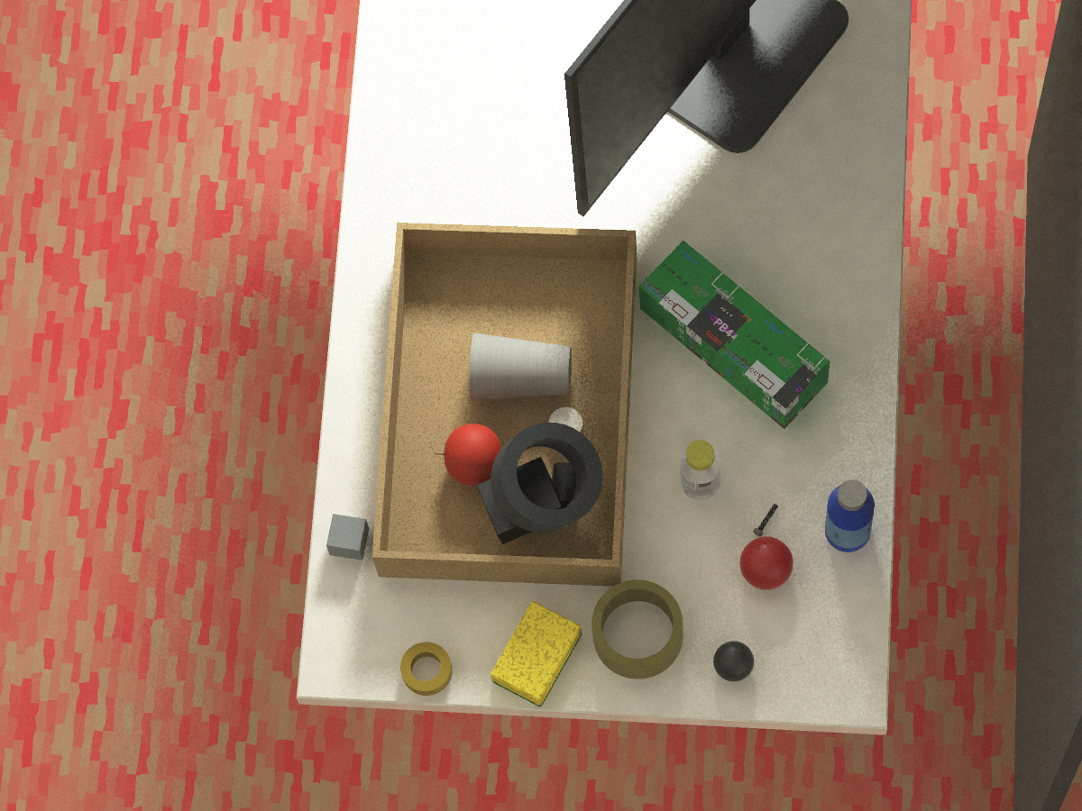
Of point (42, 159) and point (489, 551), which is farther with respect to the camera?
point (42, 159)

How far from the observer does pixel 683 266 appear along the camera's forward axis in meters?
3.704

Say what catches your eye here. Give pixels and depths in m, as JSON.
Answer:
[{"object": "bolt", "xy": [765, 521], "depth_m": 3.673}]

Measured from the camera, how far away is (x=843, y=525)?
11.741 feet

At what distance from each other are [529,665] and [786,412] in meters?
0.386

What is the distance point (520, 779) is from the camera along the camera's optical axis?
14.165 ft

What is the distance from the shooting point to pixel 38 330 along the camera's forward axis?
454.7 cm

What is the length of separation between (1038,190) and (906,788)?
0.774 m

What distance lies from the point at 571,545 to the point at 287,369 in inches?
36.71

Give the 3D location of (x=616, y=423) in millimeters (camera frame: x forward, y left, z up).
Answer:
(3720, -82, -20)

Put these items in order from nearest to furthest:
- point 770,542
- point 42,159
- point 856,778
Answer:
1. point 770,542
2. point 856,778
3. point 42,159

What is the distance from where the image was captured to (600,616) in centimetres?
360.4

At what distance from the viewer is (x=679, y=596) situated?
3657 millimetres

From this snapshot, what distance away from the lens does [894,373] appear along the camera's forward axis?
12.229ft

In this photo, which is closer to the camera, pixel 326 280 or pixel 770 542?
pixel 770 542

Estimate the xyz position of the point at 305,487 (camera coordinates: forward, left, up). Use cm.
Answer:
(445.7, 30.6, -10.7)

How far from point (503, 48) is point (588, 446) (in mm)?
529

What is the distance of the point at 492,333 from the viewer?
3.761m
